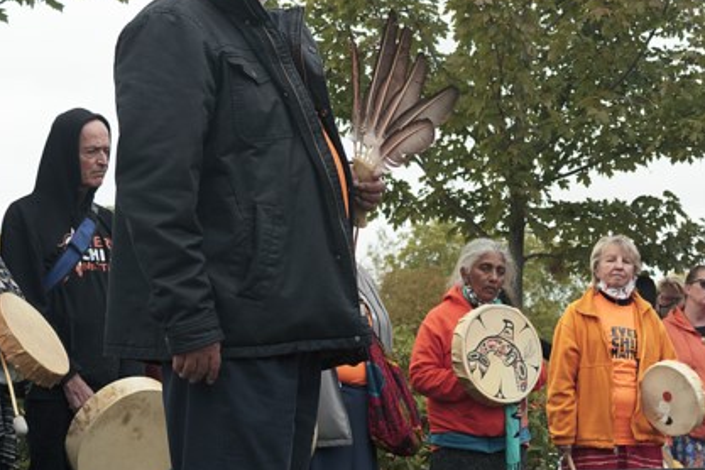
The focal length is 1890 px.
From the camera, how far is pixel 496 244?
34.1ft

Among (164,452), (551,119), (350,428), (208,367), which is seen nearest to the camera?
(208,367)

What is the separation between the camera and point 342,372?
997cm

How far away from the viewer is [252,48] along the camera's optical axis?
16.9ft

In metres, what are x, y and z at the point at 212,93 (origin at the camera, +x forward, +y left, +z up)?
(5.00, 0.37, 0.37)

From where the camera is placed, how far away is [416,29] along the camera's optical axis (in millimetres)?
15015

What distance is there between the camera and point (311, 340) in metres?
4.96

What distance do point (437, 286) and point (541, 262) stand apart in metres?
22.5

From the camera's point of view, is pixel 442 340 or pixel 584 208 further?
pixel 584 208

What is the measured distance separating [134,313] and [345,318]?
1.81 feet

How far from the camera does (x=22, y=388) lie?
26.4 ft

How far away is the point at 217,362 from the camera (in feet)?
15.8

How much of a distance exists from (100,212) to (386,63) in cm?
216

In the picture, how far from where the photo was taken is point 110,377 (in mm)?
8373

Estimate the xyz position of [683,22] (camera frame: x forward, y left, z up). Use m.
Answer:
(15.23, -2.68, 1.72)

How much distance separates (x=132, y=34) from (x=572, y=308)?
531 centimetres

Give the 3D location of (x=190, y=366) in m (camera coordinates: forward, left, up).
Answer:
(4.82, 0.41, -0.33)

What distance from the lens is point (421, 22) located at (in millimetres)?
15210

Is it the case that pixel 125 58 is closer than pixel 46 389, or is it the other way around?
pixel 125 58

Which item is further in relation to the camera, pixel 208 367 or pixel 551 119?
pixel 551 119

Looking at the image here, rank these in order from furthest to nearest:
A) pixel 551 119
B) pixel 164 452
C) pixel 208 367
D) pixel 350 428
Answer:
pixel 551 119 → pixel 350 428 → pixel 164 452 → pixel 208 367

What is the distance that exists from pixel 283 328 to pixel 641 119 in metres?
10.4

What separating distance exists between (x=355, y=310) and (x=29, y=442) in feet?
12.0
